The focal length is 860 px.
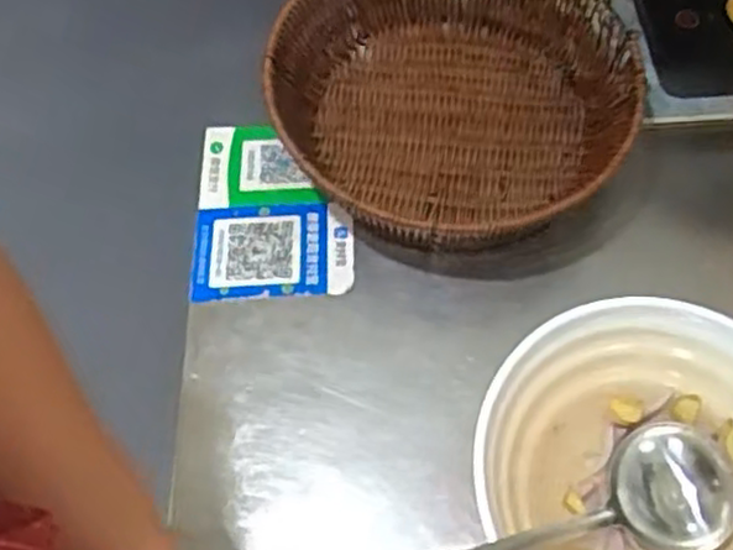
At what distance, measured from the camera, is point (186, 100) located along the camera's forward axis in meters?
2.101

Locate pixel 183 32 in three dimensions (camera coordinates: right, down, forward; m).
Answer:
(-0.441, -0.584, 2.045)

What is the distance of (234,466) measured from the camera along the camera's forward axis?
0.590m

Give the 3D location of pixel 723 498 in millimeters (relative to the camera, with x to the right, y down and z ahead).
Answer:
(206, 128, 506)

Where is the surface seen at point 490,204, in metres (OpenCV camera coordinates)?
(0.096, -0.055, 0.665)

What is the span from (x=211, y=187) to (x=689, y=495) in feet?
1.403

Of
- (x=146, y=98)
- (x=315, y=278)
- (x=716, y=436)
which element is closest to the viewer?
(x=716, y=436)

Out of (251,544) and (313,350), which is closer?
(251,544)

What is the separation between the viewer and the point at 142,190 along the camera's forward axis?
2.234 meters

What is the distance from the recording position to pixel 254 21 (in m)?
1.968

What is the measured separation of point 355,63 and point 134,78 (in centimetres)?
152.7

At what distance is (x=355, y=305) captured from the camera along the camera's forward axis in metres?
0.644

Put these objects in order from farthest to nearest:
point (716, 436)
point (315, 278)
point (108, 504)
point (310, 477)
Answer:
point (315, 278) → point (310, 477) → point (716, 436) → point (108, 504)

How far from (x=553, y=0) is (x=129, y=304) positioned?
182.6 centimetres

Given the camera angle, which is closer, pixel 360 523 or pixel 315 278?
pixel 360 523

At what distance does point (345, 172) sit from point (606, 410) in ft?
0.908

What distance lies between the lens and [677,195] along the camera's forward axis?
0.671 metres

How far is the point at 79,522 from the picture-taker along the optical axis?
1.331 ft

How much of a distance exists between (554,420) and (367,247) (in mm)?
201

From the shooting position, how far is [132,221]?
7.435 ft

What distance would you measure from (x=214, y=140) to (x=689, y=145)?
15.51 inches

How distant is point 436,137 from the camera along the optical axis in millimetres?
692

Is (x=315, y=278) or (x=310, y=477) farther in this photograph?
(x=315, y=278)
